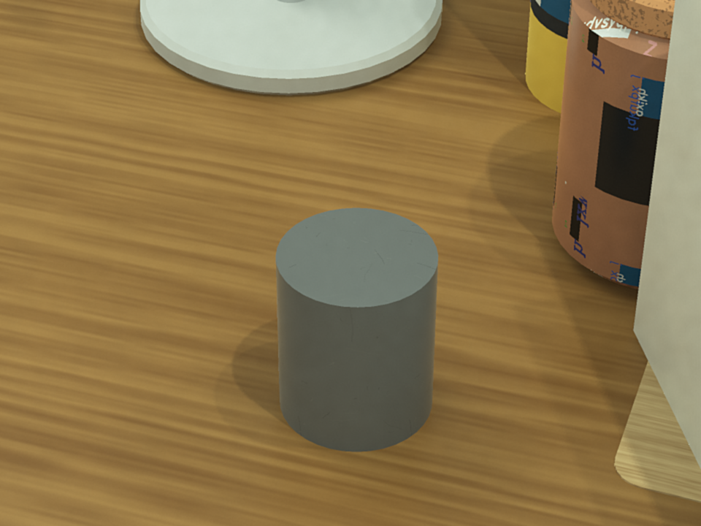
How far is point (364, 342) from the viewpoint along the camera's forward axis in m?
0.65

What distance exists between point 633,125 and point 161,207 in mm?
214

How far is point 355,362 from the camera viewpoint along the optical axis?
65.3 cm

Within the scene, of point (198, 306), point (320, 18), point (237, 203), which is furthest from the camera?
point (320, 18)

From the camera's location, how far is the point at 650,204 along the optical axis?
69.4 centimetres

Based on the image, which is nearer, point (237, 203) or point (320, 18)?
point (237, 203)

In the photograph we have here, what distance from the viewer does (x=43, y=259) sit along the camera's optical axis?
2.527 feet

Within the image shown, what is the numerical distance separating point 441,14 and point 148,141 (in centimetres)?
17.0

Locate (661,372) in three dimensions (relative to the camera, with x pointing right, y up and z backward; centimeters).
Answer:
(11.9, -4.2, -70.4)

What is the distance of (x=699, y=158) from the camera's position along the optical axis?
0.64m

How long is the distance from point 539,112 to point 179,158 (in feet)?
0.56

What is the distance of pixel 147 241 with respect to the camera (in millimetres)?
780

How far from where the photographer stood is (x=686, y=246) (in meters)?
0.66

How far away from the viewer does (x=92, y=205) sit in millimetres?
800

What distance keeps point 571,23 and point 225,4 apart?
24.5cm

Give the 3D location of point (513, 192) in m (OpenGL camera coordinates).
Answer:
(0.071, 0.031, -0.809)

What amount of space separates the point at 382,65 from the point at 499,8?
9.3 centimetres

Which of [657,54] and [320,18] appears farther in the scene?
[320,18]

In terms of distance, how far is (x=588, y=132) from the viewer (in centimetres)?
72.1

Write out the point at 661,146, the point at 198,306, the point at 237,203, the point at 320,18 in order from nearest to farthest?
the point at 661,146 < the point at 198,306 < the point at 237,203 < the point at 320,18

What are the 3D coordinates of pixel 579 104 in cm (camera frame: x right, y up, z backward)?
(8.9, 6.2, -72.1)

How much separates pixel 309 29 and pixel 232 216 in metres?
0.14
